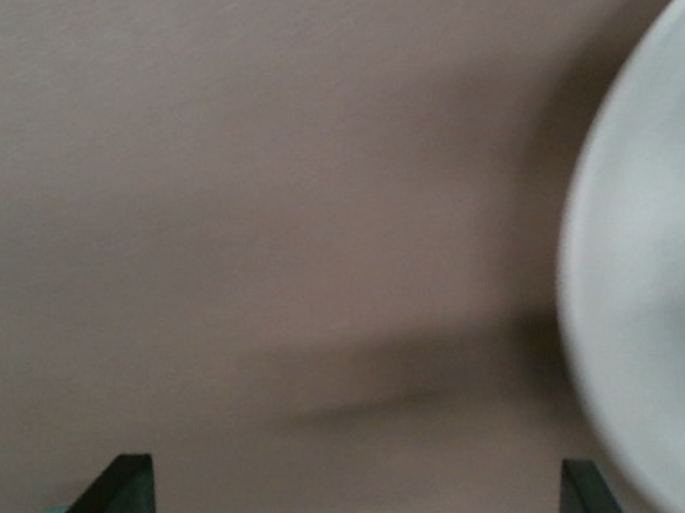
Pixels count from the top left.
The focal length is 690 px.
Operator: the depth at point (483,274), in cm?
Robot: 20.1 cm
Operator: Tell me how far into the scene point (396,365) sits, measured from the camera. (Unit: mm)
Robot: 214 mm
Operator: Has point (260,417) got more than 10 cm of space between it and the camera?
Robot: Yes
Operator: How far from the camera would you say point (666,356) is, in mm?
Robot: 191 mm
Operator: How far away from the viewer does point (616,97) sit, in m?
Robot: 0.156 m
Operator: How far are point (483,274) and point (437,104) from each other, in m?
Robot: 0.051 m
